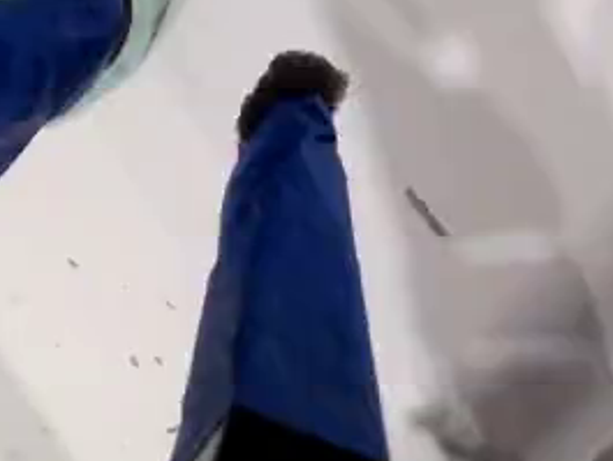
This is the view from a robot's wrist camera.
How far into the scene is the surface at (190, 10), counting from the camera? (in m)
0.296 m or so.
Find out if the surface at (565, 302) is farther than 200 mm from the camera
Yes
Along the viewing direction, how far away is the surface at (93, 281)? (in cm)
It's 34.3 cm away.
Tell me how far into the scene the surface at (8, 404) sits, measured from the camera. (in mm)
The surface at (8, 404) sits about 375 mm away.
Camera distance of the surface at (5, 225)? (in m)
Depth: 0.345 m.
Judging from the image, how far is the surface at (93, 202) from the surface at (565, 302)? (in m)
Around 0.136 m.
